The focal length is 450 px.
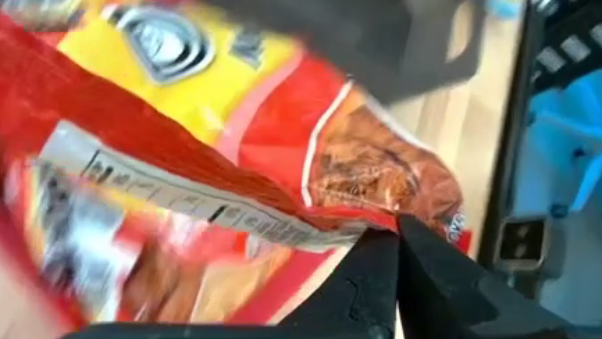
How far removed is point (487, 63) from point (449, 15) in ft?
0.338

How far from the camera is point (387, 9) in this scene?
1.232 feet

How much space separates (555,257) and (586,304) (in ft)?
5.722

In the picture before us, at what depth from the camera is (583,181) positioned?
6.050ft

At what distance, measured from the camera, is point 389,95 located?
1.042ft

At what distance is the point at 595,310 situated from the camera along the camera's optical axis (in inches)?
67.80

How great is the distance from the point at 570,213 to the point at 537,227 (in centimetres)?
169.8

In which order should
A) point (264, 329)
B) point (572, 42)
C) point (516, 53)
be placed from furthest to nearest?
point (572, 42)
point (516, 53)
point (264, 329)

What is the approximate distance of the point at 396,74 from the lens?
292mm

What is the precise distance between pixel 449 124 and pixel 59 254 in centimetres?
30.8

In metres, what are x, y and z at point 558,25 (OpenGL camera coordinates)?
(0.383, 0.215, -0.624)

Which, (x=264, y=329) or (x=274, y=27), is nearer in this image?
(x=264, y=329)

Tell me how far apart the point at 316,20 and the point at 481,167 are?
0.638 feet

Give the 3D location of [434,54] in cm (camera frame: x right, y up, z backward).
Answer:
(10.5, 9.0, -34.2)

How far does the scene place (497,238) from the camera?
358 millimetres

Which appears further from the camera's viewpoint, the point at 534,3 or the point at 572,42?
the point at 572,42

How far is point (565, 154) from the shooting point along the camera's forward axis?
184.6 centimetres

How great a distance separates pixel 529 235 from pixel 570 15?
1.431ft

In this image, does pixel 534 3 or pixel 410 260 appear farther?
pixel 534 3

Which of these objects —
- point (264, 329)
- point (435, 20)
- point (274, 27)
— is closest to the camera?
point (264, 329)

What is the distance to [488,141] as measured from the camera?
0.403m

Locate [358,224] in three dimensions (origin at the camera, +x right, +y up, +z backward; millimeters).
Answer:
(14, -13, -105)

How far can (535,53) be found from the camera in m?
0.472
